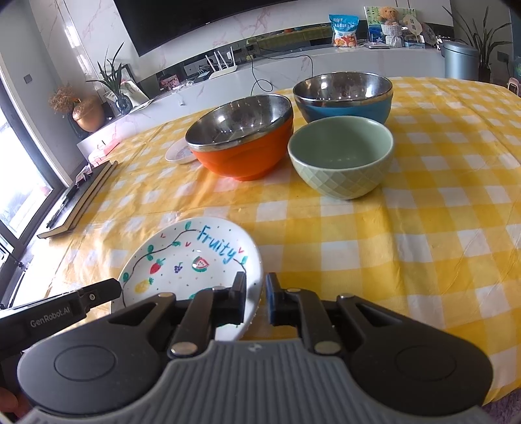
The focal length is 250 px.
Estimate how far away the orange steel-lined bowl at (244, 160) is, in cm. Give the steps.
Actual size ≈ 10.6 cm
Edges: (197, 159), (293, 119)
Apparent size = √((293 − 197)² + (159 − 119)²) = 104 px
Distance from the camera = focal length × actual size ÷ apparent size = 250 × 10.6 ÷ 104 = 25.5 cm
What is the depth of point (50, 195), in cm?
181.6
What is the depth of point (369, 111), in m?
0.217
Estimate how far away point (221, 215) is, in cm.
25.2
